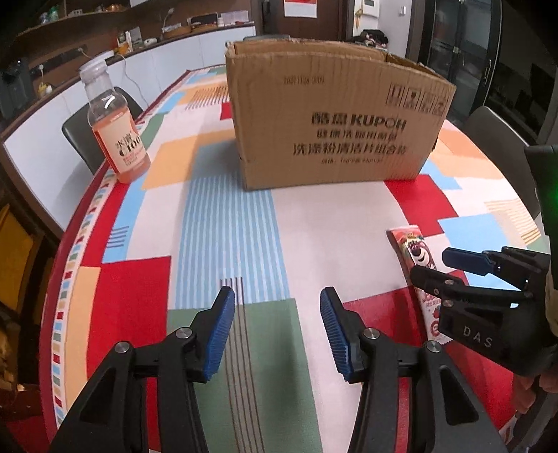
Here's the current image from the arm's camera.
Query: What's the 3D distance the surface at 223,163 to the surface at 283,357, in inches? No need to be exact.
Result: 10
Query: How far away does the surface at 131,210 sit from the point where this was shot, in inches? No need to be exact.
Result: 9
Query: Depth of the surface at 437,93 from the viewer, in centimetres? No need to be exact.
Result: 15
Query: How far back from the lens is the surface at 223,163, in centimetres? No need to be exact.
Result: 28
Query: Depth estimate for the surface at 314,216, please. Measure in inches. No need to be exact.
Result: 9
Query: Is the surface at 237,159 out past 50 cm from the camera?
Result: no
